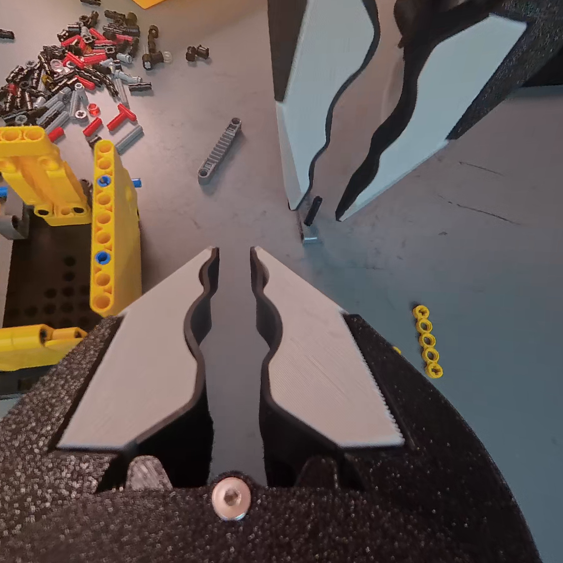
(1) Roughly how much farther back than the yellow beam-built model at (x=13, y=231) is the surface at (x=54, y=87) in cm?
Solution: by 7.3 centimetres
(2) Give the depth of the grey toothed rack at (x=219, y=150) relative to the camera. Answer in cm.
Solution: Close to 21.8 centimetres.
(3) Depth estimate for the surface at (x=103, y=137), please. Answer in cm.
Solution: 21.4 centimetres.
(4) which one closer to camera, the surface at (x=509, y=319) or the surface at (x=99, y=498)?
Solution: The surface at (x=99, y=498) is in front.
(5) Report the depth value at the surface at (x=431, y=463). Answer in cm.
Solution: Close to 6.4 centimetres.
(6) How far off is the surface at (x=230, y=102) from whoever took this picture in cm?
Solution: Roughly 24.3 centimetres.
